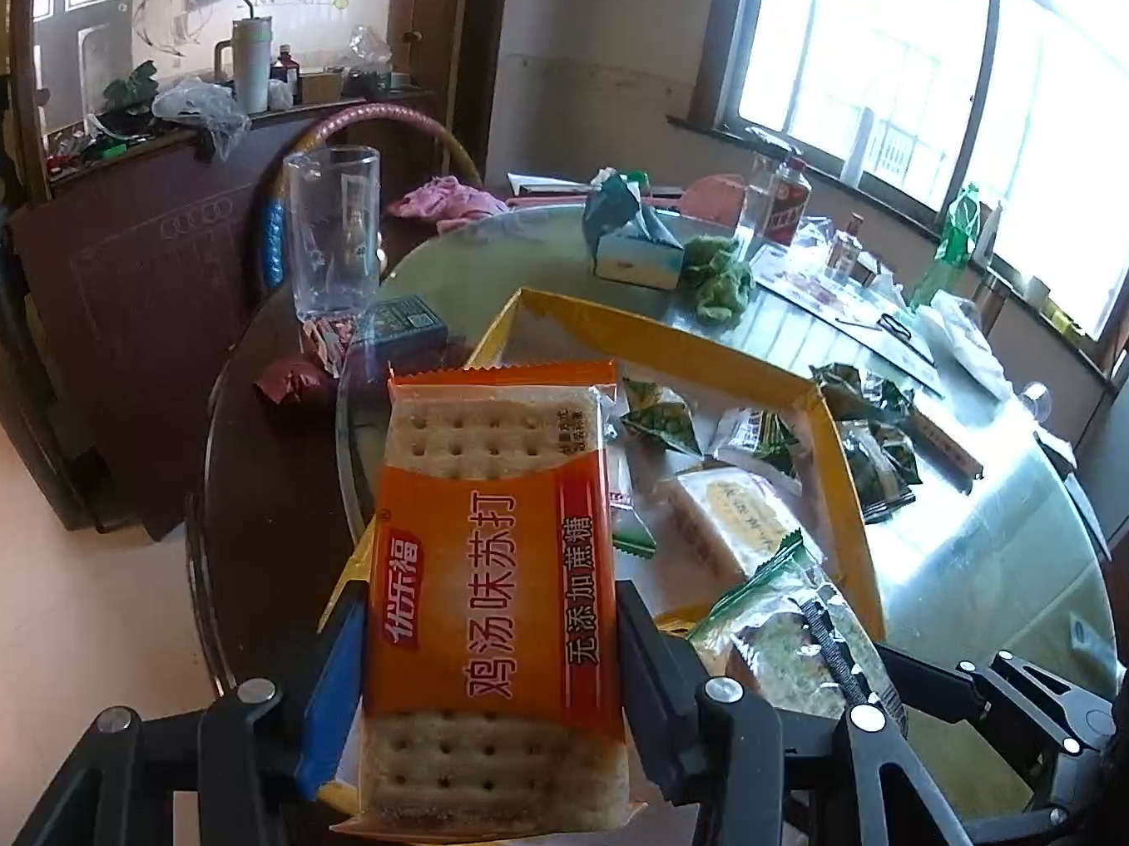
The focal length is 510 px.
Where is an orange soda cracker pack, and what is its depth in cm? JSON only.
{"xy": [493, 730], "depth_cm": 9.2}
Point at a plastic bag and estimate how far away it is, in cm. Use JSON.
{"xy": [197, 103], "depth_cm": 80.6}
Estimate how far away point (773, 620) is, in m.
0.137
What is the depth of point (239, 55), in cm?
81.6
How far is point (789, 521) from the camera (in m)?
0.238
